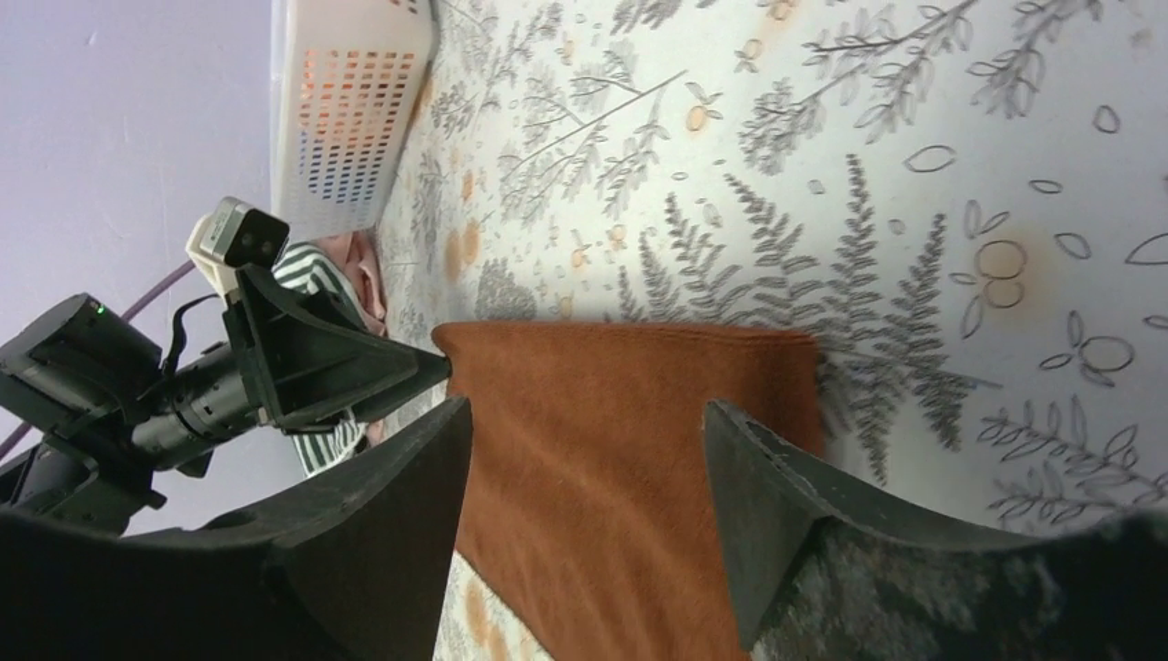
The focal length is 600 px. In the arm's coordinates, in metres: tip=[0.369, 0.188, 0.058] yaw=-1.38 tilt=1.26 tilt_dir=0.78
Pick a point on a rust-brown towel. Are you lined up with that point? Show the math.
Rust-brown towel: pixel (586, 530)
Going straight down, the gripper lands at: (743, 399)
Gap right in the picture ≈ -0.070 m
Gap up in the picture ≈ -0.054 m
Picture right, in the arm's axes = (cos(yaw), sin(yaw)) = (cos(-1.38), sin(-1.38)) = (0.190, -0.982)
Picture up, in the arm's axes = (-sin(yaw), cos(yaw)) = (0.982, 0.190)
Move = gap right × picture right + gap up × picture up = -0.070 × (0.190, -0.982) + (-0.054) × (0.982, 0.190) = (-0.066, 0.058) m
Target = tip + move = (0.369, 0.188) + (-0.066, 0.058) = (0.303, 0.246) m
Length of the move = √((-0.066)² + 0.058²) = 0.088 m
Lined up (within 0.02 m)? 0.088 ≥ 0.02, so no
